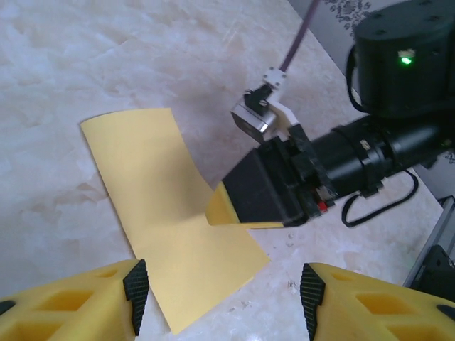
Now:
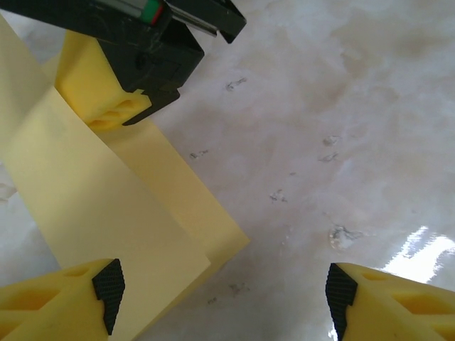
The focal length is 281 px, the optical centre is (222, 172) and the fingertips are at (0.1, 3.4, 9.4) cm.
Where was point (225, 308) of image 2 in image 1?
[238, 315]
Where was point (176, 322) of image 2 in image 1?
[210, 320]
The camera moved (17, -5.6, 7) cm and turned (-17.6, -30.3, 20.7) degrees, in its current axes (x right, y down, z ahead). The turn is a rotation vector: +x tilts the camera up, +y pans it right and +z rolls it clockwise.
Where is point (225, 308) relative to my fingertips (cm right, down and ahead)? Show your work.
Match in image 1: (238, 315)
Lens distortion: small
With the camera's turn undone = (238, 315) rotated by (17.6, 30.3, -20.7) degrees = (439, 193)
Shift in x = 439 - 225 = 214 px
Pixels from centre = 439 - 222 = 217 px
Depth = (focal length × move right - pixels from centre × move ahead) / shift = (281 × 17 - 217 × 7) / 214 = (4777 - 1519) / 214 = 3258 / 214 = 15.2 cm
Right of the camera = (x - centre x) × depth / focal length = (225 - 222) × 15.2 / 281 = 0.2 cm
Down from the camera = (y - centre y) × depth / focal length = (308 - 172) × 15.2 / 281 = 7.4 cm
From the fingertips = (right, down, depth) - fingertips = (0.2, 7.4, 15.2) - (0.1, 3.4, 9.4) = (0.1, 4.0, 5.8) cm
Between the fingers? no
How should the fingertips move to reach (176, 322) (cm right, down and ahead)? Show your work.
Match in image 1: (210, 320)
Lens distortion: small
With the camera's turn undone = (210, 320) rotated by (17.6, 30.3, -20.7) degrees = (405, 204)
Shift in x = 405 - 176 = 229 px
Pixels from centre = 405 - 222 = 183 px
Depth = (focal length × move right - pixels from centre × move ahead) / shift = (281 × 17 - 183 × 7) / 229 = (4777 - 1281) / 229 = 3496 / 229 = 15.3 cm
Right of the camera = (x - centre x) × depth / focal length = (176 - 222) × 15.3 / 281 = -2.5 cm
Down from the camera = (y - centre y) × depth / focal length = (322 - 172) × 15.3 / 281 = 8.2 cm
From the fingertips = (right, down, depth) - fingertips = (-2.5, 8.2, 15.3) - (0.1, 3.4, 9.4) = (-2.6, 4.8, 5.9) cm
Between the fingers? no
